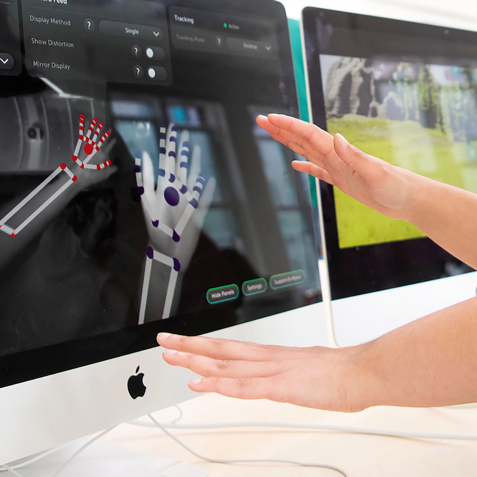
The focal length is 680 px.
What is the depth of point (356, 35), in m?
1.052
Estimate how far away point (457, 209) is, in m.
0.901
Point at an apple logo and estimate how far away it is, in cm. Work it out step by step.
Position in the image: (136, 385)
Endpoints: (136, 399), (138, 366)
Span in the image = √((138 - 136)² + (399 - 366)²) = 33 px
Real span ≈ 3.6 cm
Depth = focal length × real span / span in the image = 680 × 3.6 / 33 = 74.2 cm
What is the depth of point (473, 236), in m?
0.901
